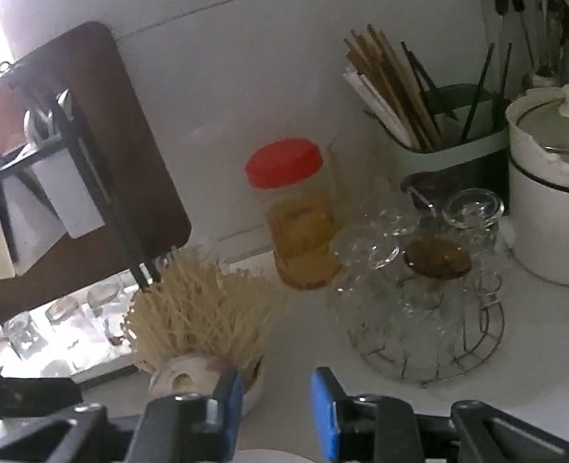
Which of these is closer to the viewer: the point at 56,302 or the point at 301,432?

The point at 301,432.

Need depth of the point at 145,236 from the camera. I need it in centimeters.

Around 52.5 centimetres.

I want the one farther from the camera, the point at 187,195 or the point at 81,141.

The point at 187,195.

How far into the scene is the point at 252,255, counting from the camera? I need it in centimeters.

Around 66.4 centimetres.

